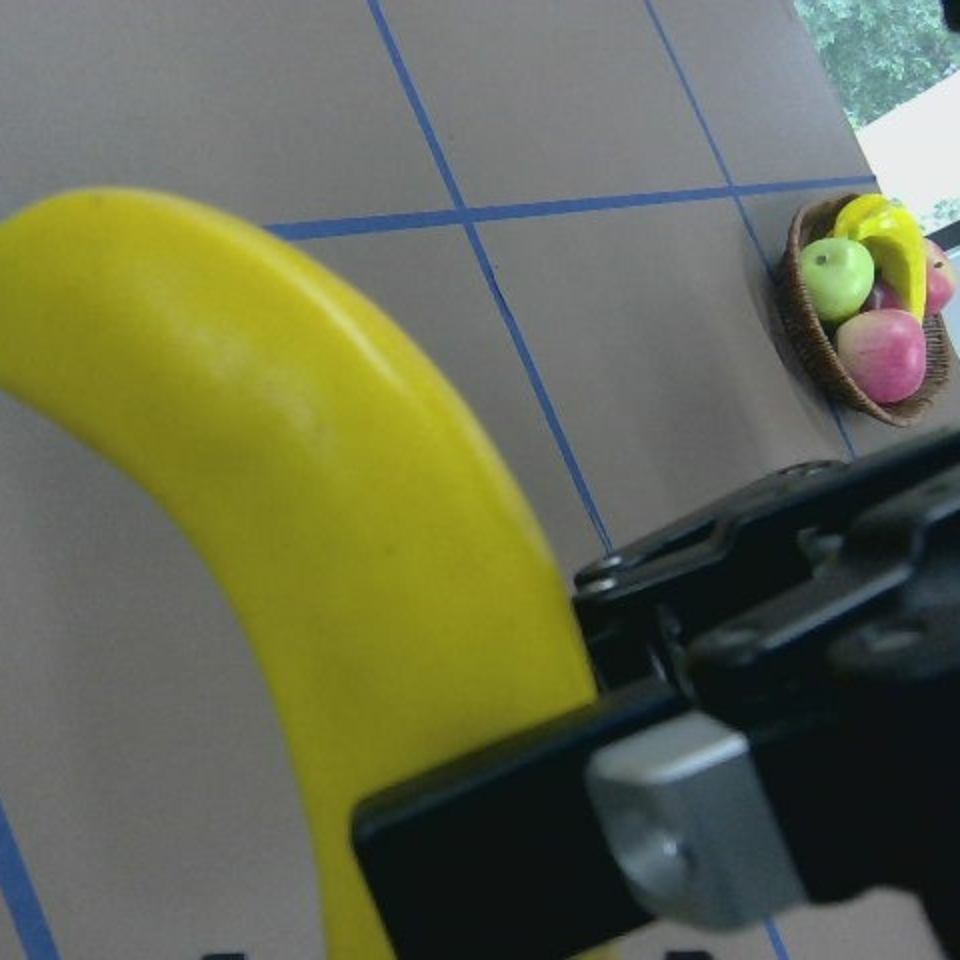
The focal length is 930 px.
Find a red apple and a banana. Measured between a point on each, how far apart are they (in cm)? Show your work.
Red apple: pixel (881, 345), depth ≈ 81.0 cm
Banana: pixel (357, 515), depth ≈ 10.2 cm
Gap across the image ≈ 45.0 cm
Depth gap = 81.0 − 10.2 = 70.8 cm
Total distance = √(gap across the image² + depth gap²) = √(45.0² + 70.8²) = 83.9 cm
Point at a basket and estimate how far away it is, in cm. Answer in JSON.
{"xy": [815, 221], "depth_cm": 87.7}
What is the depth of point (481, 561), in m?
0.104
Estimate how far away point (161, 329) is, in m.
0.106
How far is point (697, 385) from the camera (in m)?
0.723
